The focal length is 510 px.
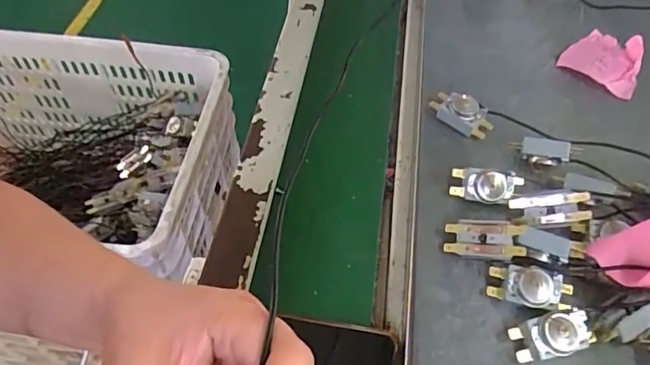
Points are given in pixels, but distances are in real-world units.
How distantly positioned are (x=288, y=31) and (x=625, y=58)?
1.236 feet

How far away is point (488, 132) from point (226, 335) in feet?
1.09

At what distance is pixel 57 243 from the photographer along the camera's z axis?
0.31 metres

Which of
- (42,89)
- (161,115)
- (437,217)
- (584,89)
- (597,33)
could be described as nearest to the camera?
(437,217)

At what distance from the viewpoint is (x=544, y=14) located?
57.3 centimetres

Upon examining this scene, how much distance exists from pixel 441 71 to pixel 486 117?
3.53 inches

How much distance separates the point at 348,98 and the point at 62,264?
325mm

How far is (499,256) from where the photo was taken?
0.37 meters

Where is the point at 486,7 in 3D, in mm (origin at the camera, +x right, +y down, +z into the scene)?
(192, -208, 584)

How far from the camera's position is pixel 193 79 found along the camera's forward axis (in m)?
0.79

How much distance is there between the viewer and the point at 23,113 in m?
0.90

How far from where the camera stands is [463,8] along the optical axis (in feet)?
1.90

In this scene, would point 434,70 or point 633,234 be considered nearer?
point 633,234

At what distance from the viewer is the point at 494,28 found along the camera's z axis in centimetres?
56.1

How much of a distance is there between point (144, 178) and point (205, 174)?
0.263ft

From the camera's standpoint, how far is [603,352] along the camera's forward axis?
347 mm

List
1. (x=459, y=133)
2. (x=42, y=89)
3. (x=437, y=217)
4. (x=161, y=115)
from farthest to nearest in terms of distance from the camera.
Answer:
(x=42, y=89), (x=161, y=115), (x=459, y=133), (x=437, y=217)

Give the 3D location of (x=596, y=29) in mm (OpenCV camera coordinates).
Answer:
(311, -175, 558)

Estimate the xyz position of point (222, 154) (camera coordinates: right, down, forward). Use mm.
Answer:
(-159, -44, 798)

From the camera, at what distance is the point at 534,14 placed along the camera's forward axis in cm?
57.4

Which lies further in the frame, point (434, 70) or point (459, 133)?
point (434, 70)

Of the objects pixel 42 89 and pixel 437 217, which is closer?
pixel 437 217

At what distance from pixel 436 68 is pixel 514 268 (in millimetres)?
244
